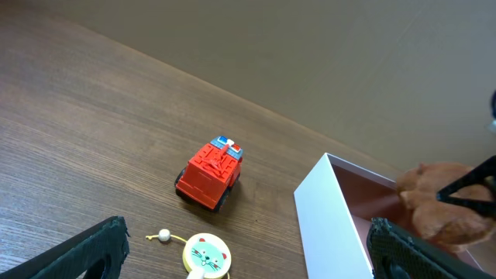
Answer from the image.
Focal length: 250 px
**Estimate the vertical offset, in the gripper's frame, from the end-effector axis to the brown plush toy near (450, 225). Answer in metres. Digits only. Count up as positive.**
-0.148

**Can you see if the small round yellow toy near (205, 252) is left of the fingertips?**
Yes

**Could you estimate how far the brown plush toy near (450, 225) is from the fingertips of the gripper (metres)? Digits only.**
0.319

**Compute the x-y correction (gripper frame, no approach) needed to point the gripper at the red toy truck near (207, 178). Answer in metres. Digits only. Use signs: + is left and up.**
(0.044, -0.084)

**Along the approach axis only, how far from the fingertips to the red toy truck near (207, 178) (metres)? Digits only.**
0.153

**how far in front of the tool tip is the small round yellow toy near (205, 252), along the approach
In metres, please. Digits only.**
0.109

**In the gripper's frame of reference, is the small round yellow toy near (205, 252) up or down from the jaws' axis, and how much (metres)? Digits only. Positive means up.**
-0.144

